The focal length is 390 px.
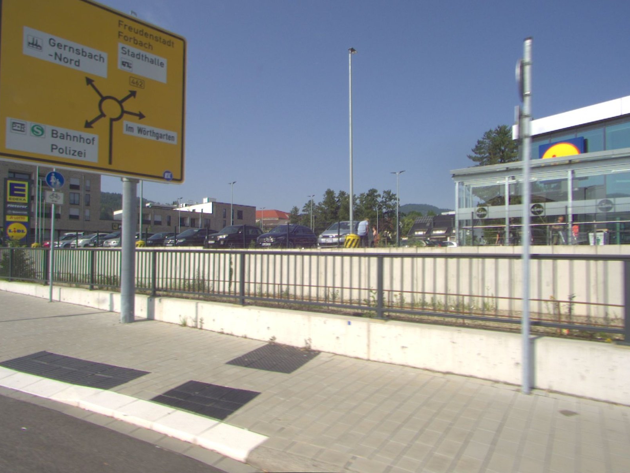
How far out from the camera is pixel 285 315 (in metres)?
12.8

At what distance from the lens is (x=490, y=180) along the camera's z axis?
14.1m

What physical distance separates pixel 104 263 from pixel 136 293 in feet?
63.6

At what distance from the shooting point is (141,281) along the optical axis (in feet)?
24.7

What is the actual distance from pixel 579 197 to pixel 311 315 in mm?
8645

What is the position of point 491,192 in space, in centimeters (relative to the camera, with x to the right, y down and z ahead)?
(3067, -725, 6907)

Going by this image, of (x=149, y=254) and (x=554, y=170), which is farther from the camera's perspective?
(x=149, y=254)

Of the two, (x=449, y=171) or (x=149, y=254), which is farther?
(x=149, y=254)

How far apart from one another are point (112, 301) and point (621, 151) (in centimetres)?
1366

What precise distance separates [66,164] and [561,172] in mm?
13541

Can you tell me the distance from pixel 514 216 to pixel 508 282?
81.2 inches

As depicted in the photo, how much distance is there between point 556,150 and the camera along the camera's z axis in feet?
67.2

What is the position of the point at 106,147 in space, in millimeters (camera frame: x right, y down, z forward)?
(-3677, -1512, 6673)

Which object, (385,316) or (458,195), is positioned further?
(458,195)

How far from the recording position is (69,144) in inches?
248

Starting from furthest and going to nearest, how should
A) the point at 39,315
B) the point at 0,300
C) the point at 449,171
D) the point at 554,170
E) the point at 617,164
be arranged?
the point at 449,171
the point at 554,170
the point at 617,164
the point at 0,300
the point at 39,315

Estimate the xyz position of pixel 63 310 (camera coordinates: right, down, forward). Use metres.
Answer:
(-5.33, 1.52, 7.91)

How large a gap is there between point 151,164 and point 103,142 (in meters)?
0.89

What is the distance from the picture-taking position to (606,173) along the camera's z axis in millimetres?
13166

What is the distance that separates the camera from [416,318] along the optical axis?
418 inches

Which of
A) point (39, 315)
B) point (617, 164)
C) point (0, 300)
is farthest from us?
point (617, 164)

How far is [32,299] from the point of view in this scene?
367 inches

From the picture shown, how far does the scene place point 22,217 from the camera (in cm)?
4228
